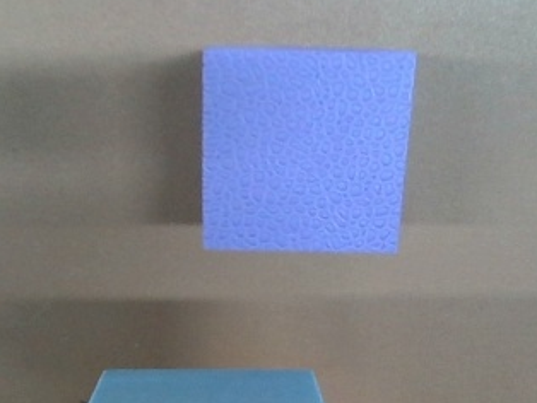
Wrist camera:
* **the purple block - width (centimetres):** 5.7
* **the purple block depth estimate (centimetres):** 18.3
